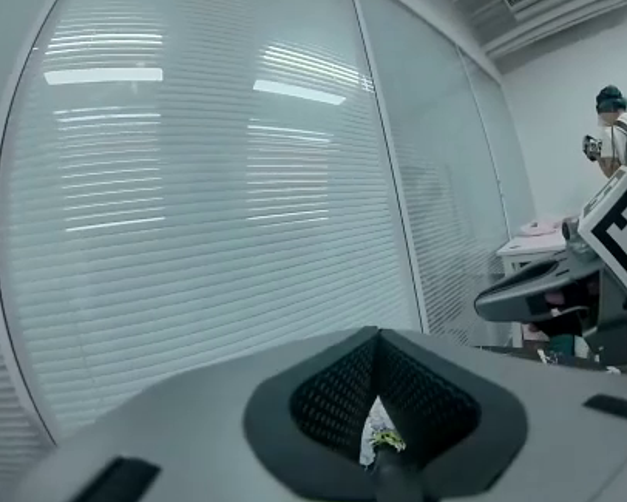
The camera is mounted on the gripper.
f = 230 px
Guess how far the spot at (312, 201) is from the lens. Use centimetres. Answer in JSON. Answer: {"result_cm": 61.3}
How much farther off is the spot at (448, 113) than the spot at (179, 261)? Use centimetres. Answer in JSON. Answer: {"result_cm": 49.6}
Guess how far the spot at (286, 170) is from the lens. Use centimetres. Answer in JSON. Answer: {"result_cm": 58.1}
